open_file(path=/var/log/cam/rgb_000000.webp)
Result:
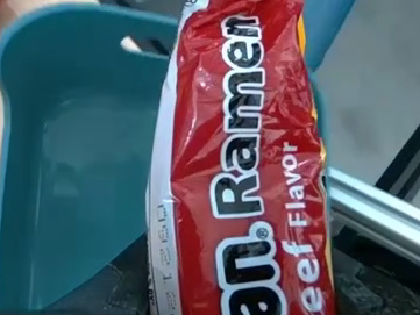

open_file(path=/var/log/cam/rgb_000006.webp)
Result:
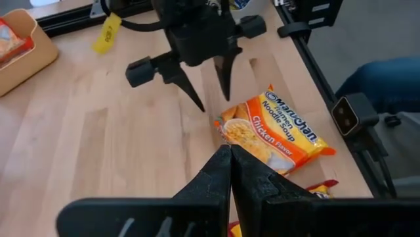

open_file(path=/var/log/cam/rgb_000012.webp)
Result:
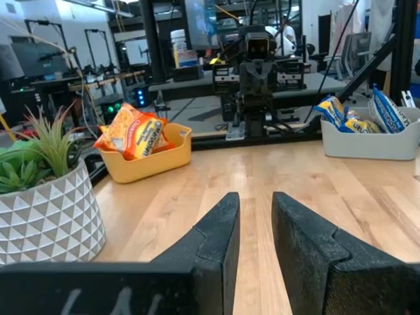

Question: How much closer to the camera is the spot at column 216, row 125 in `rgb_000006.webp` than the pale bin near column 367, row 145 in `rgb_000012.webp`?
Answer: 224 millimetres

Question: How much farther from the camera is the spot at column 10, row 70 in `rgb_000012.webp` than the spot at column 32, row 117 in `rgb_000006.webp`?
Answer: 3956 millimetres

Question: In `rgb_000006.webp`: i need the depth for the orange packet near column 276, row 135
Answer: 283 millimetres

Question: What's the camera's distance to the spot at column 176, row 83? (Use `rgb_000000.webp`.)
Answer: 63 millimetres

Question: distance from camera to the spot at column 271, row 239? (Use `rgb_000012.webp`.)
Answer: 373 millimetres

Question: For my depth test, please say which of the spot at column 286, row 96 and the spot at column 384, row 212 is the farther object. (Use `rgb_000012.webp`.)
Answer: The spot at column 286, row 96

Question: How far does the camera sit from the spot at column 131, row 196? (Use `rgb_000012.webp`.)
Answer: 561 millimetres

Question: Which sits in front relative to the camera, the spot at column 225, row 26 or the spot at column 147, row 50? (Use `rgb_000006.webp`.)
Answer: The spot at column 225, row 26

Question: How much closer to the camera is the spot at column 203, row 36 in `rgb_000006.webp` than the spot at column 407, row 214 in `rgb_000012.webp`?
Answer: 162 millimetres

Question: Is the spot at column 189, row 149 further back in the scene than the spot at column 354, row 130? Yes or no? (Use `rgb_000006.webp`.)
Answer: Yes

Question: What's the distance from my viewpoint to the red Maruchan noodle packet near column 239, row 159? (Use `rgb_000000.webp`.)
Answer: 59 millimetres

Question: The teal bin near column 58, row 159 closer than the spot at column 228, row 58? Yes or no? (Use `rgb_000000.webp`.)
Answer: No

